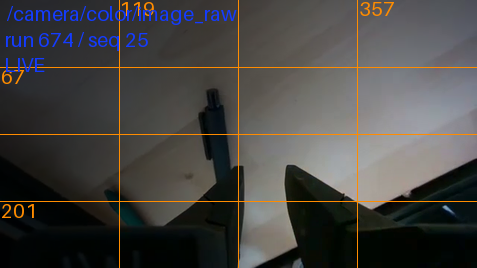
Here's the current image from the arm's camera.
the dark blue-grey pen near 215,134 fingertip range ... 40 millimeters
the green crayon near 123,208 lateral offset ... 85 millimeters left
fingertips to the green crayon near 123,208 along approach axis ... 31 millimeters
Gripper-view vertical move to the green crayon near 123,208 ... Down
